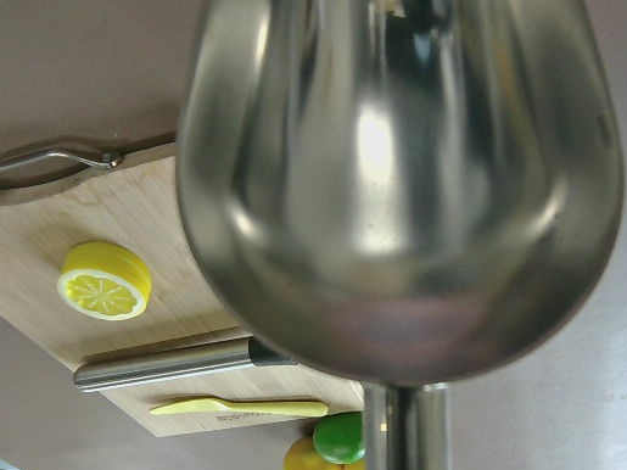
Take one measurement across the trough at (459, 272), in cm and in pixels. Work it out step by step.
Actual span ~ 10.4 cm
Edge pixels: (202, 272), (602, 272)
Apparent span = 602 - 202 = 400 px
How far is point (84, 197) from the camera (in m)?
0.351
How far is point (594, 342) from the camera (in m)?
0.489
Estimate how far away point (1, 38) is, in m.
0.292
